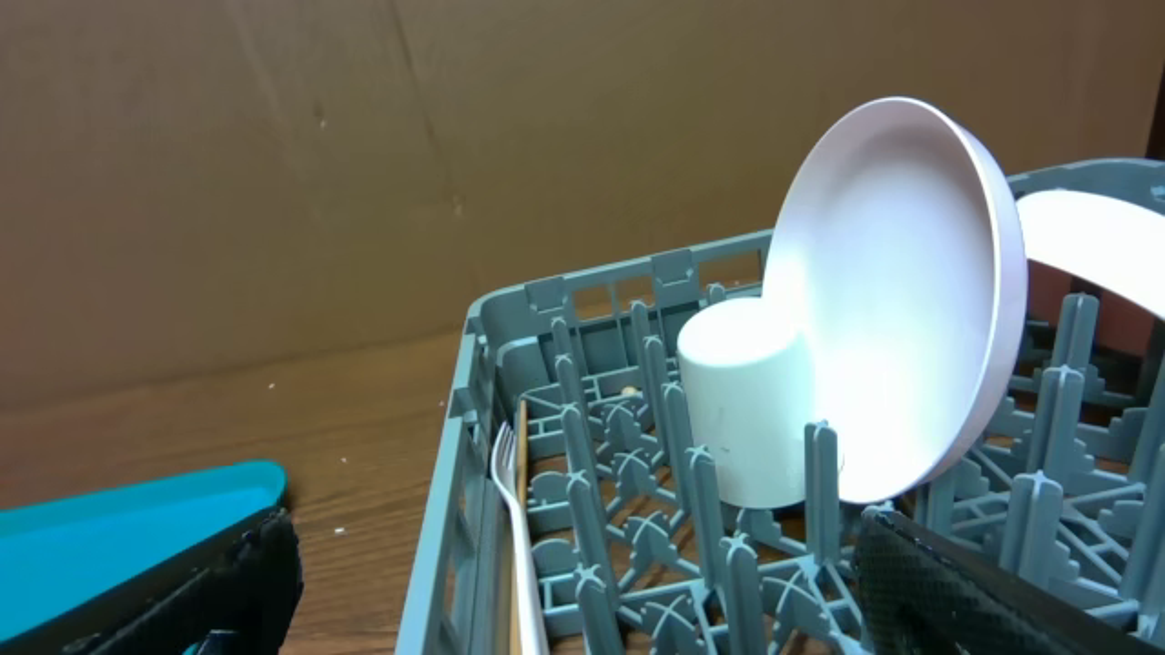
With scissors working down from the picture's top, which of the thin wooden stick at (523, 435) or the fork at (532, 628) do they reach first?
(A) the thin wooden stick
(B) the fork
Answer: (A)
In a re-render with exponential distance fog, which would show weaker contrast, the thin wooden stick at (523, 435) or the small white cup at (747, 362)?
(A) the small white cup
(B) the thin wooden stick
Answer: (B)
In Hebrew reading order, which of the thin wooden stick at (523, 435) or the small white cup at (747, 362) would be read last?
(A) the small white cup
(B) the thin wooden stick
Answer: (B)
